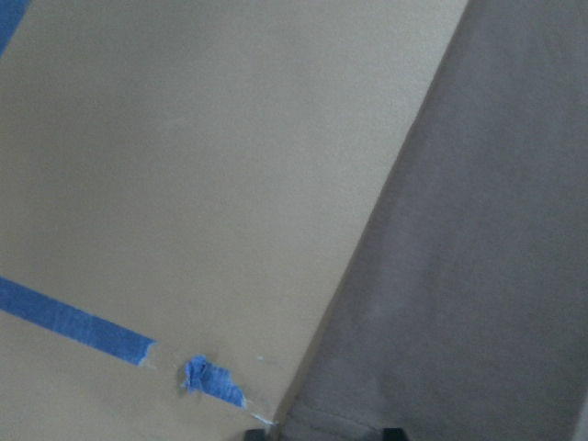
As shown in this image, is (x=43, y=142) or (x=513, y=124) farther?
(x=513, y=124)

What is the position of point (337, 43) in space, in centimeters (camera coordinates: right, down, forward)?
(1.6, -6.8, 16.2)

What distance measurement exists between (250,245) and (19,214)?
0.08 meters

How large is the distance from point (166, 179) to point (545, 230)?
0.15m

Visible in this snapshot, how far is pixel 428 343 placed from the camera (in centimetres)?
16.1

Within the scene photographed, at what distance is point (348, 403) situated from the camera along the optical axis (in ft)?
0.51

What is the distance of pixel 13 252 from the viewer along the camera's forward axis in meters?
0.14

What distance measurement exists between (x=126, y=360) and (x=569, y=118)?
7.63 inches

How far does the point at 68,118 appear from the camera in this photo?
0.488ft

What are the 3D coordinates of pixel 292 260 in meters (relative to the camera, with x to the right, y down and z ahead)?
(-0.001, 0.014, 0.156)

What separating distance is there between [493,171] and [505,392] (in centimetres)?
8.6

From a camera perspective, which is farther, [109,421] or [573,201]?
[573,201]

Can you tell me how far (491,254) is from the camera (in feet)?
0.54

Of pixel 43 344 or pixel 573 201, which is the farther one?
pixel 573 201

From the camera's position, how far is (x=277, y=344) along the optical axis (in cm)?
15.4

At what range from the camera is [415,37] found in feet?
0.55

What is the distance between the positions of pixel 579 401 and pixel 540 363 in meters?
0.02

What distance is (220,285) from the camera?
153mm

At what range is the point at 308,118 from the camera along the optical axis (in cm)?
15.9

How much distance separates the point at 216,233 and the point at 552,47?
154mm

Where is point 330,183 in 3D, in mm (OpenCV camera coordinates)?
(13, -15, 159)
